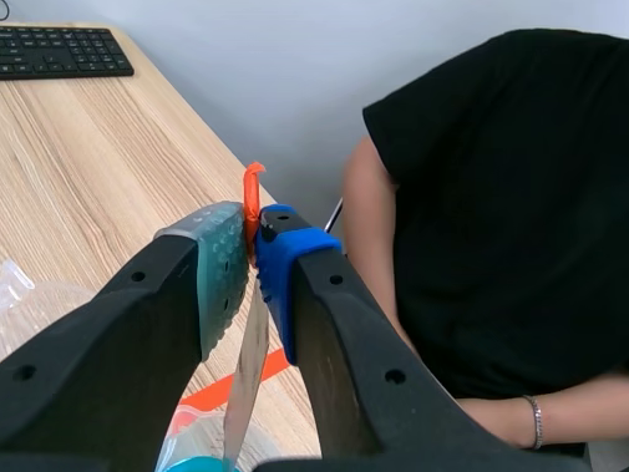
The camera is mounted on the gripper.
[request] How far does the camera sit from the point at [343, 131]?
[reply] 92.4 centimeters
[request] Which is the closer of the two, the point at [598, 59] or the point at [122, 50]?
[reply] the point at [598, 59]
[request] Looking at this photo, what's the depth of the point at [303, 30]?
[reply] 79.6 centimeters
[request] Looking from the camera, how much further away is the point at [137, 42] than the point at [512, 161]?
[reply] 20.5 centimeters
[request] camera to the point at [454, 162] distance pls
[reply] 65.9 centimeters
[request] How distant is the point at [303, 30] from the point at [137, 42]?
[reply] 28.6 centimeters
